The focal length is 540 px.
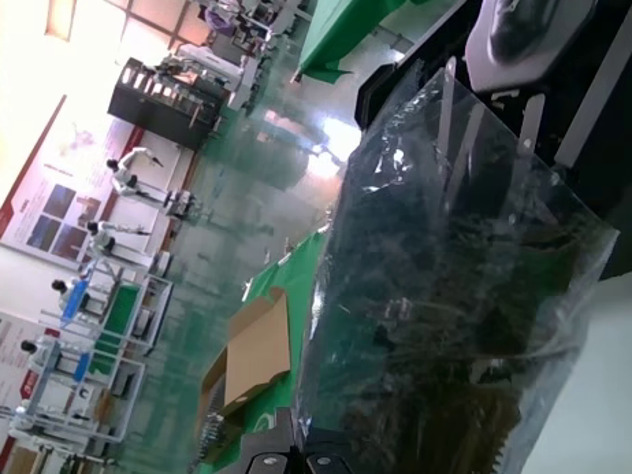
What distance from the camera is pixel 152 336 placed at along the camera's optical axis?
20.546 feet

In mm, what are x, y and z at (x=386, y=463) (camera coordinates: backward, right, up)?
(-178, 23, -74)

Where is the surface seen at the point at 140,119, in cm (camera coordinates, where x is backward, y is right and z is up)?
(-780.2, -262.9, 174.9)

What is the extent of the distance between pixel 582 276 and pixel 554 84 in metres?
0.080

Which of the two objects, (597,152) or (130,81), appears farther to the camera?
(130,81)

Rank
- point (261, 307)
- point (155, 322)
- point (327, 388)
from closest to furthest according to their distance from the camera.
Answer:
point (327, 388)
point (261, 307)
point (155, 322)

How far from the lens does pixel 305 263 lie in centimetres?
107.7

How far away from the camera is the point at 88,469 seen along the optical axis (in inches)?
232.74

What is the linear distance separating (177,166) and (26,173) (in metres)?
2.148

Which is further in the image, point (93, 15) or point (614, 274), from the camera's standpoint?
point (93, 15)

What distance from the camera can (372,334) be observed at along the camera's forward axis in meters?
0.181

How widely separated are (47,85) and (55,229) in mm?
2279

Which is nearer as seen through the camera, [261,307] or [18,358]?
[261,307]

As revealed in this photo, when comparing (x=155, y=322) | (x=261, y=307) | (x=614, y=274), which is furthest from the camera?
(x=155, y=322)

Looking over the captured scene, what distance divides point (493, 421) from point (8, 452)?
7429 mm

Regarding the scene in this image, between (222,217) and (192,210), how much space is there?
5.761ft

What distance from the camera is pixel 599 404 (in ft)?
1.472

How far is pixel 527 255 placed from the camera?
0.184 meters

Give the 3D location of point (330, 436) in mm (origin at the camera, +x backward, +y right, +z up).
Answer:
(-170, 4, -62)

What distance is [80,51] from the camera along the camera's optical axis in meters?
7.956

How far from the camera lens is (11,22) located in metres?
6.749

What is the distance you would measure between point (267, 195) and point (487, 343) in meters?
4.259

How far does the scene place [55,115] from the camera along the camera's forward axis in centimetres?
772.7
